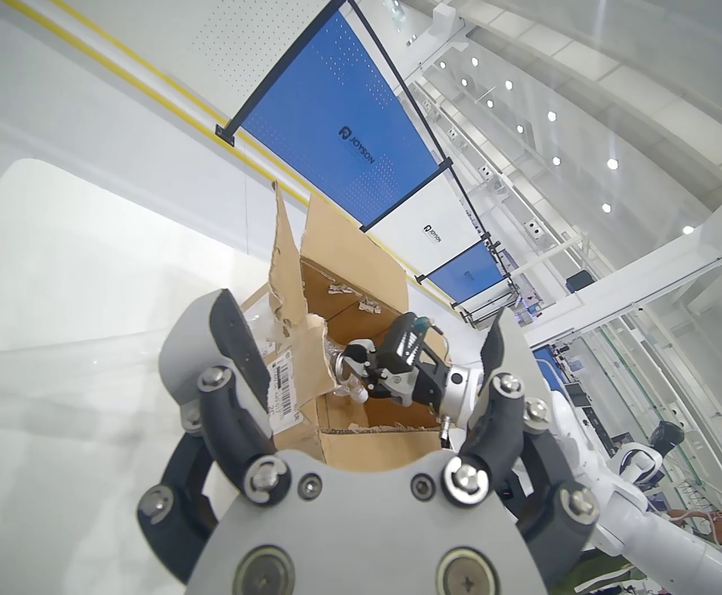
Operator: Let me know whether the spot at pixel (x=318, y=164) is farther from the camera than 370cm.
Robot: No
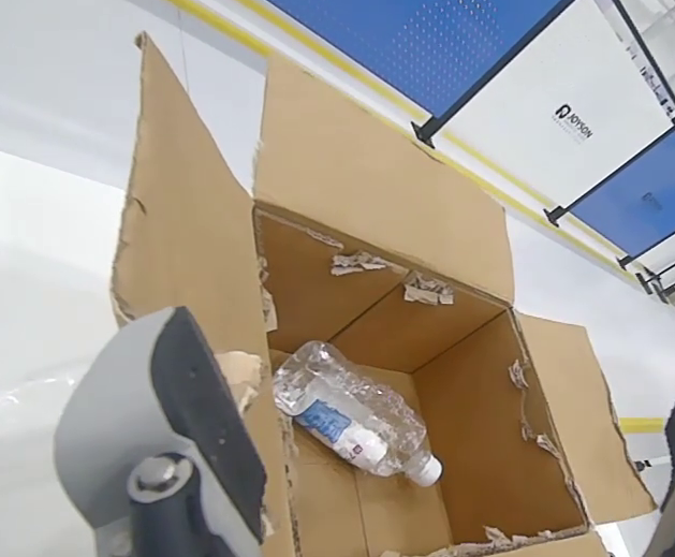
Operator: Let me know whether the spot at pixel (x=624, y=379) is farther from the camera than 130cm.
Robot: Yes
